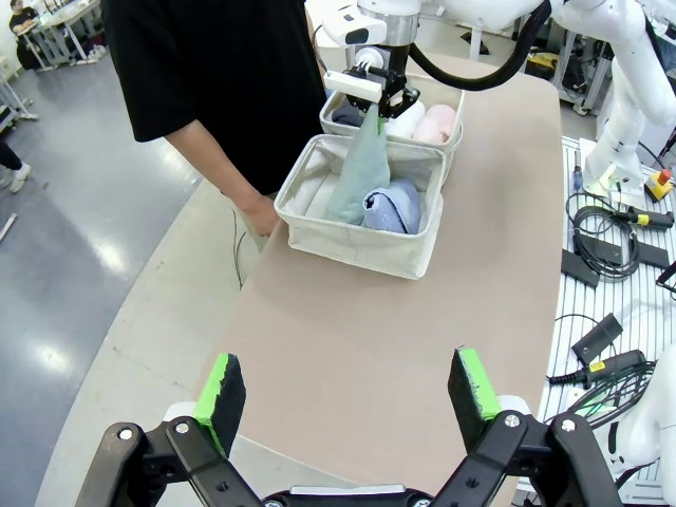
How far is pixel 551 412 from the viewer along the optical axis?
67.6cm

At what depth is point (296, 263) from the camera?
74.9 cm

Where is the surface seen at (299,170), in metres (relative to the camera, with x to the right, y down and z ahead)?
(-0.075, -0.170, 0.736)

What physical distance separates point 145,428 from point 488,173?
1.64 metres

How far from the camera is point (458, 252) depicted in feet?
2.38

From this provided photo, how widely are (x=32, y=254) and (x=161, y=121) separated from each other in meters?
2.28

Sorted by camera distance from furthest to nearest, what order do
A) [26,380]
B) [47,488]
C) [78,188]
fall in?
1. [78,188]
2. [26,380]
3. [47,488]

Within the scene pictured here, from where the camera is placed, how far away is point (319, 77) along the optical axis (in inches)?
33.37

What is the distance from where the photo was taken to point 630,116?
28.78 inches

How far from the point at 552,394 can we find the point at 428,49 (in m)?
2.83

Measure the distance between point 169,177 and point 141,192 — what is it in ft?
0.68

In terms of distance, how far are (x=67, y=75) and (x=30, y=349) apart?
3482 mm

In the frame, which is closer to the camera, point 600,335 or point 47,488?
point 600,335

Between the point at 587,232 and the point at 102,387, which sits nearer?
the point at 587,232

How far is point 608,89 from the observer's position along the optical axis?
197.9 centimetres

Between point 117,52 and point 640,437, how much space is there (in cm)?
104.7

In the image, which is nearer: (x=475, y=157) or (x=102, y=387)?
(x=475, y=157)

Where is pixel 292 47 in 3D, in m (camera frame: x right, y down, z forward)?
(-0.093, -0.429, 0.696)

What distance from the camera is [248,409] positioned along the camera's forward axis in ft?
2.01

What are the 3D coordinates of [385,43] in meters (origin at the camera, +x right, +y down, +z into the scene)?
(0.062, -0.281, 0.448)

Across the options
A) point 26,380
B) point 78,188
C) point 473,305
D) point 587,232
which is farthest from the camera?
point 78,188

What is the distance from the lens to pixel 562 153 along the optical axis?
0.84 meters

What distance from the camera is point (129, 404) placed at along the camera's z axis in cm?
148.8
